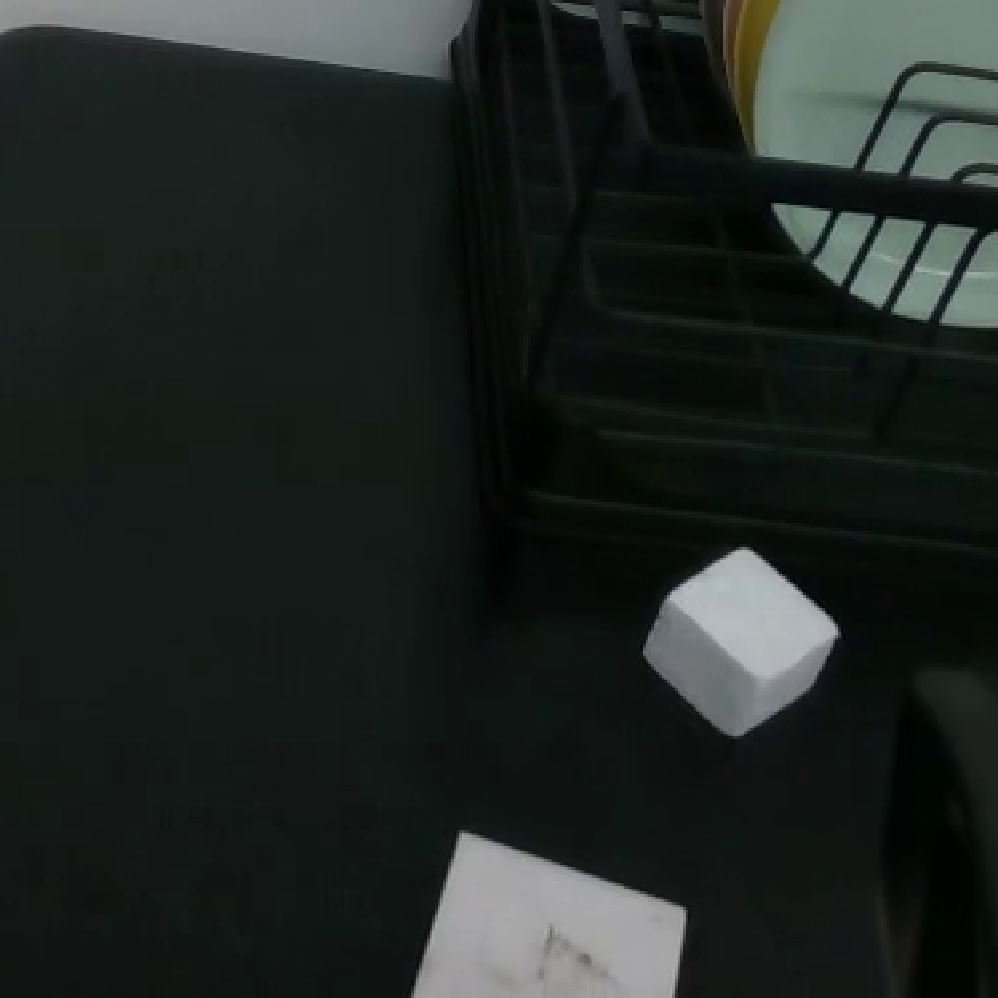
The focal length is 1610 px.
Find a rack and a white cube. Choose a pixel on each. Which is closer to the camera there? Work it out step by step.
Rack: pixel (689, 396), depth ≈ 53.0 cm
White cube: pixel (737, 639), depth ≈ 43.5 cm
Comparison: 43.5 < 53.0
Answer: white cube
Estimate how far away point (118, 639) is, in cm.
43.3
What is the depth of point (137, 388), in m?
0.51
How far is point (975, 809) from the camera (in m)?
0.09
